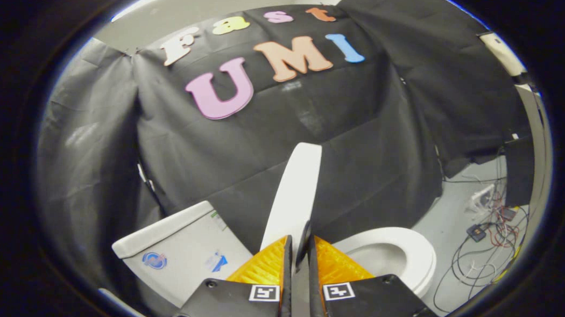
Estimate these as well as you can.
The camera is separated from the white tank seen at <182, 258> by 255 millimeters.
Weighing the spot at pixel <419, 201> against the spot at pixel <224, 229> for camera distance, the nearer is the spot at pixel <224, 229>.
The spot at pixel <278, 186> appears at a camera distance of 707 millimeters.
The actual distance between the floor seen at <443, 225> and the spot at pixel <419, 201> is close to 240 millimeters.
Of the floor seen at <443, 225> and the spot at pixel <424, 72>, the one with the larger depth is the spot at pixel <424, 72>.
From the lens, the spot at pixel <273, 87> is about 735 millimeters away.
